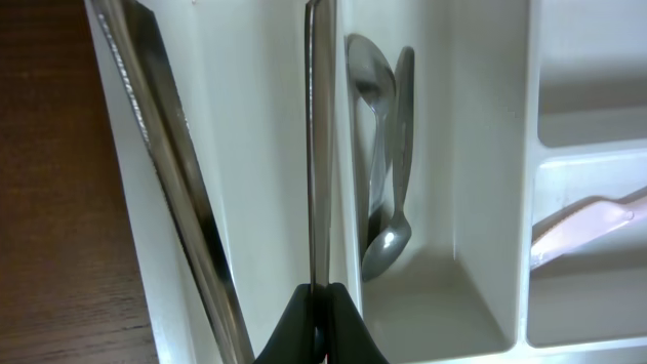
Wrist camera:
How far from the camera would you say the spot at pixel [9, 232] is?

7.4 inches

Less than 10 inches between the lens and the spot at pixel [282, 42]?

yes

Work out how far the spot at pixel [404, 115] is from the camera's viewpoint.

7.2 inches

How far is the spot at pixel [9, 232] from the spot at pixel [288, 295]?

6.4 inches

Distance of the spot at pixel [128, 207] from the lens?

5.5 inches

What's the z-distance of the spot at pixel [205, 30] from the camera?

6.7 inches

I want to know how far the spot at pixel [562, 197] is from the camera.

8.0 inches

So how far is the spot at pixel [205, 30] from the spot at pixel [128, 207]?

3.8 inches

